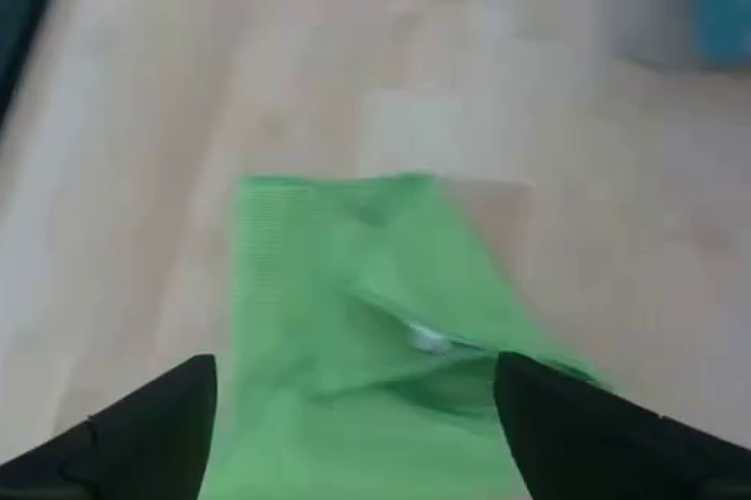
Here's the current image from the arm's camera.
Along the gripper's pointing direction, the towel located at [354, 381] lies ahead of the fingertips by 12.4 centimeters.
